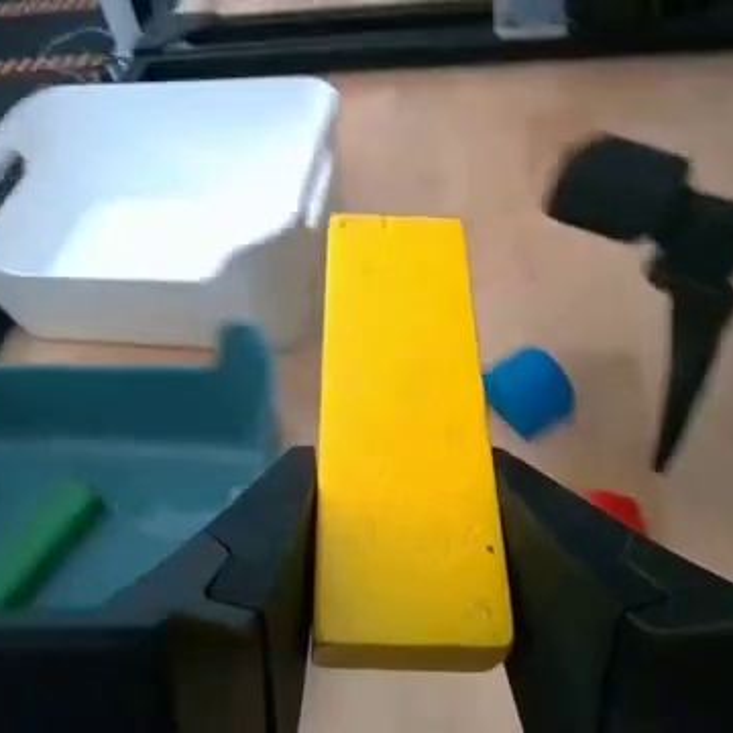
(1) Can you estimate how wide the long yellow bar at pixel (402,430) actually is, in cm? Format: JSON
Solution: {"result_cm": 2.4}
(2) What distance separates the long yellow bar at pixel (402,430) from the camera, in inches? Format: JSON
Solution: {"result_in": 3.8}
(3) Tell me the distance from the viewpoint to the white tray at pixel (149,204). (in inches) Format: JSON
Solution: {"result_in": 17.4}
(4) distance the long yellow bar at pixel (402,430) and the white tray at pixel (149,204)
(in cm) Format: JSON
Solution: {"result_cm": 39.1}
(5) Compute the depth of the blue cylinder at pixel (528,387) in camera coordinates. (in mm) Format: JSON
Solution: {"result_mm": 293}
